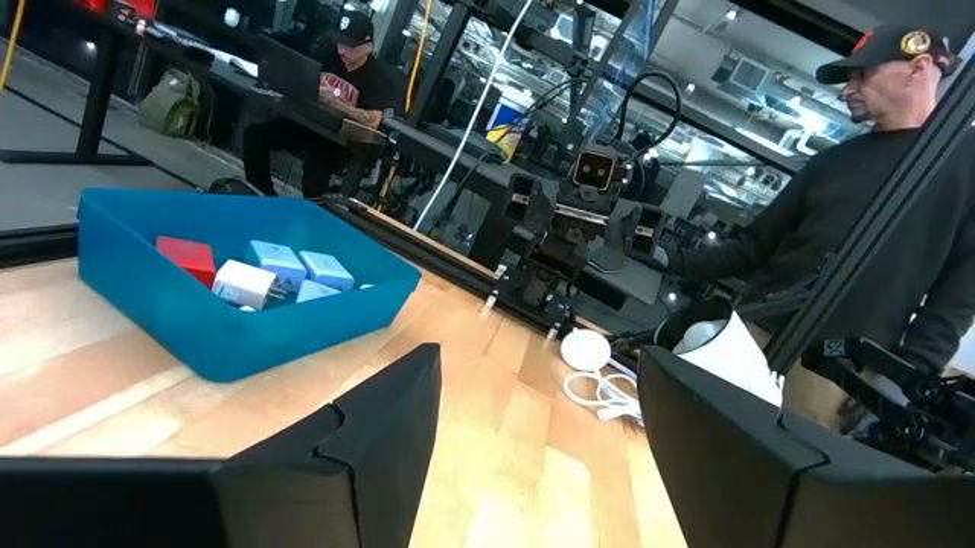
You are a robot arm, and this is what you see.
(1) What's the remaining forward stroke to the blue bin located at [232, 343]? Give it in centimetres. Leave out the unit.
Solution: 20.2
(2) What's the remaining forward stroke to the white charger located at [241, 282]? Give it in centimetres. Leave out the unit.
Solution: 30.7
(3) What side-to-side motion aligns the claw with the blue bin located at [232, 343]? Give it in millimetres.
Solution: 188 left
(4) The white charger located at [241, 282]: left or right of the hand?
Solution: left
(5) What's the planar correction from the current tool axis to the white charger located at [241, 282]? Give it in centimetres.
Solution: 23.1 left, then 9.4 down
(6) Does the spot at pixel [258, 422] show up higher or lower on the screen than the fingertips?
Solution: lower
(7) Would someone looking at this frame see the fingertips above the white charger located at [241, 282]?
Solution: no
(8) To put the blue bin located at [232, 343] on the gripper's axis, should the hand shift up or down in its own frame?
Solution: down
